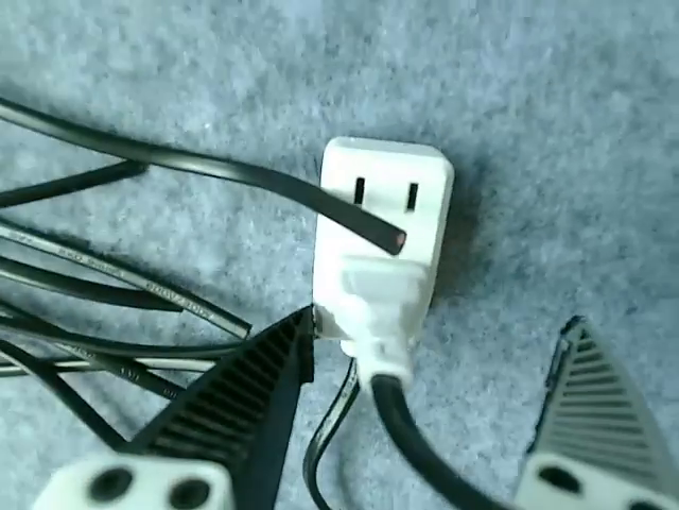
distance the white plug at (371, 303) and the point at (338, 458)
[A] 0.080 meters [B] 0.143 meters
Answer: [A] 0.080 meters
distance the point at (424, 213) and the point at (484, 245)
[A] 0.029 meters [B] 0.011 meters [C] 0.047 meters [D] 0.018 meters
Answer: [A] 0.029 meters
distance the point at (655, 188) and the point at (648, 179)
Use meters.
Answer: 0.003 meters.
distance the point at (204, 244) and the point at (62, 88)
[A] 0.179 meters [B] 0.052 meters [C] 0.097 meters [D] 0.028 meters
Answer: [B] 0.052 meters
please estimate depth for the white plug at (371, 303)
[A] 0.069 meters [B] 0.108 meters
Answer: [B] 0.108 meters
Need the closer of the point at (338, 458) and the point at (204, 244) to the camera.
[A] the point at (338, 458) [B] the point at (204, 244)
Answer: [B] the point at (204, 244)
